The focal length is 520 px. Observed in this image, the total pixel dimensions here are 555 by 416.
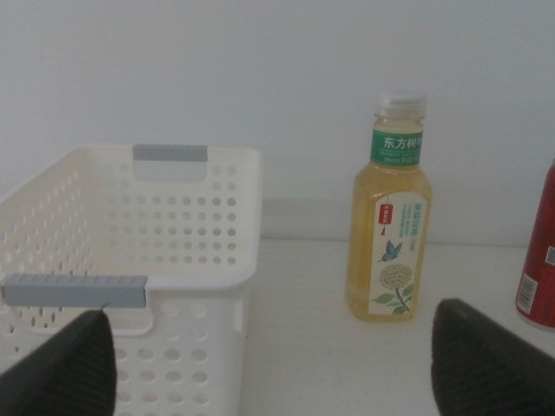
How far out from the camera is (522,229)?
651 millimetres

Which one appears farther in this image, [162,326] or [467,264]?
[467,264]

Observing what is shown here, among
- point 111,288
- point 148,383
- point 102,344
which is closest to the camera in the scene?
point 102,344

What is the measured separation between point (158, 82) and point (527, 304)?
0.44 metres

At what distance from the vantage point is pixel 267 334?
464 mm

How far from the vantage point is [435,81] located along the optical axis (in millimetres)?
584

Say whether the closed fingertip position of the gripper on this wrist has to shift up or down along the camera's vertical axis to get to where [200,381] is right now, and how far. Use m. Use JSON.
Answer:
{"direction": "down", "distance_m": 0.071}

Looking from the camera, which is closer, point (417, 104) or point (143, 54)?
point (417, 104)

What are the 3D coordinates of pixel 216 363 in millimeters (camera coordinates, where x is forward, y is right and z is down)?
(293, -34, 87)

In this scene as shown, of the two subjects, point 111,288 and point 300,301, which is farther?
point 300,301

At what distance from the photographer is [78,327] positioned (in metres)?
0.10

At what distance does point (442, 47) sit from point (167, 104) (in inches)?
12.12

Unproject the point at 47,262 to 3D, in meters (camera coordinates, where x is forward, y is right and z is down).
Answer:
(0.425, -0.188, 0.045)

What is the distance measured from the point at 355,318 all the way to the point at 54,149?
15.68 inches

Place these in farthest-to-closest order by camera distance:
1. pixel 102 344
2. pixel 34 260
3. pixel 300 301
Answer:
pixel 300 301
pixel 34 260
pixel 102 344

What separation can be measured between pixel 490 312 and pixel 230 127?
0.34 meters

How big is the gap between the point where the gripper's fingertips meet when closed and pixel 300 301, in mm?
405

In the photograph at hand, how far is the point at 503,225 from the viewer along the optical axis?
649mm

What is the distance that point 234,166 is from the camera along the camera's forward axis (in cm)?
49.3

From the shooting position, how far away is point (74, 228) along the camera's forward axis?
472 mm

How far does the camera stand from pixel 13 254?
0.37 metres

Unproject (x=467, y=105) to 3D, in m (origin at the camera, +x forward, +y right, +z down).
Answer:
(0.593, 0.212, -0.114)

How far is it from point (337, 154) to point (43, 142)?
346 mm

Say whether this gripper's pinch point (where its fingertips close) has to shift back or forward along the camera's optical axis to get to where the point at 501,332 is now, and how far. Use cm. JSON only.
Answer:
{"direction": "back", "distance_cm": 2.0}

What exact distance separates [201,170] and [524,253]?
394 mm

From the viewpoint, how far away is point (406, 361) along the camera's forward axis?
0.44 metres

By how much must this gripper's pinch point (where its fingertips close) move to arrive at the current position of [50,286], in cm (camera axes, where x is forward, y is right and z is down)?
(14.7, -11.7, 1.1)
